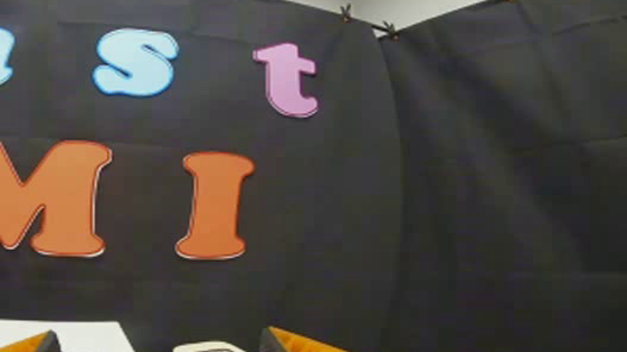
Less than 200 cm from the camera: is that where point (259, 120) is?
yes
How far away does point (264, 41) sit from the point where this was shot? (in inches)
about 39.3 in
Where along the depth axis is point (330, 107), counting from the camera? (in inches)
about 42.4 in
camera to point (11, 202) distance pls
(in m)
about 0.600 m
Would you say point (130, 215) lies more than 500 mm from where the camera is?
yes
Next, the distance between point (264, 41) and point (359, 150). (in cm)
about 42.7 cm
